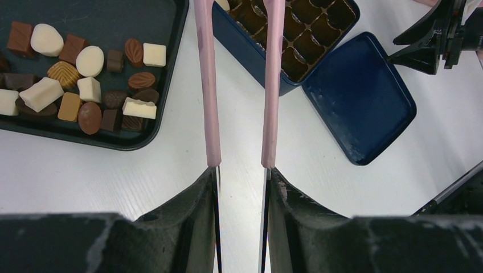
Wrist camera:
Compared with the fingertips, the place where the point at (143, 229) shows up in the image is lower.
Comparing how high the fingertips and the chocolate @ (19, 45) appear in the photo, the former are lower.
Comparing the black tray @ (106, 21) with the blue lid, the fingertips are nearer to the black tray.
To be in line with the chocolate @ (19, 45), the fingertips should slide 24.6 centimetres to the left.
